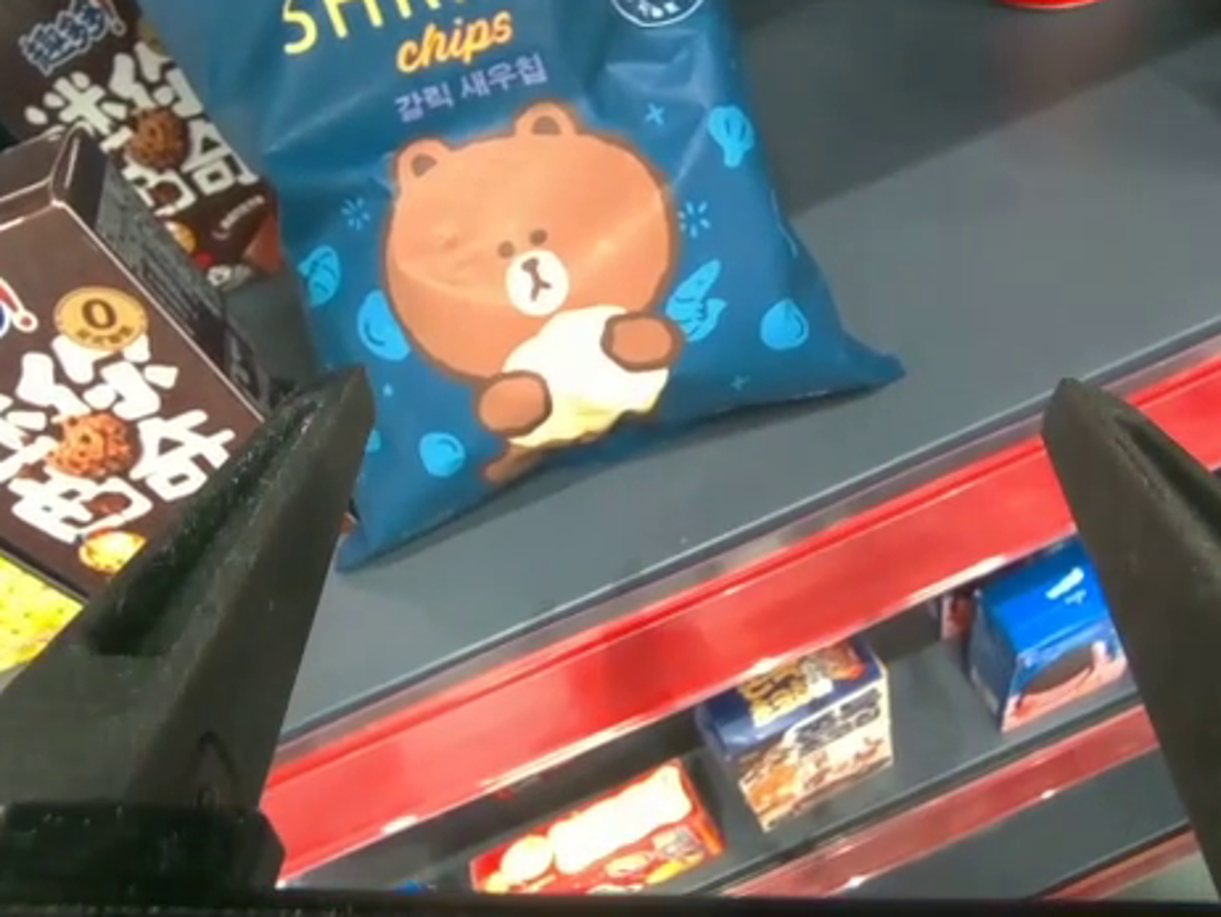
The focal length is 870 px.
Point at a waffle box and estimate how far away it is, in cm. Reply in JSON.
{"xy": [33, 366], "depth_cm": 22.9}
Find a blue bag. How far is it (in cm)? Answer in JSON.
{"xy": [484, 114], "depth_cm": 25.0}
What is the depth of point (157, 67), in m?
0.349
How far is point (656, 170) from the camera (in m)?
0.249
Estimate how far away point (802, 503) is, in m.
0.285
